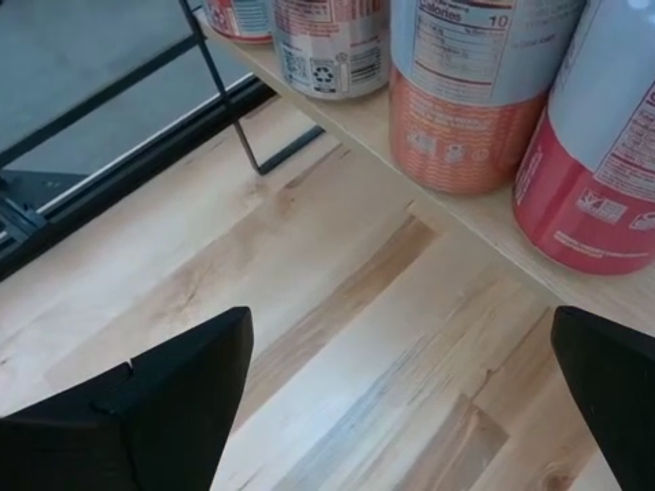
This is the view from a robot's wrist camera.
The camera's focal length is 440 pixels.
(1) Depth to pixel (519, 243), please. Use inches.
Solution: about 7.1 in
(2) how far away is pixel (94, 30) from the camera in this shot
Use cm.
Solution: about 174.5 cm
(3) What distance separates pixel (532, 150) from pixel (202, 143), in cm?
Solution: about 31.8 cm
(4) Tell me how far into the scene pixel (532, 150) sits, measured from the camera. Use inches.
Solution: about 6.3 in
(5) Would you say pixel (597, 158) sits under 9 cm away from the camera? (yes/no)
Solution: no
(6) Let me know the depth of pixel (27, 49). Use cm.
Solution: about 171.1 cm
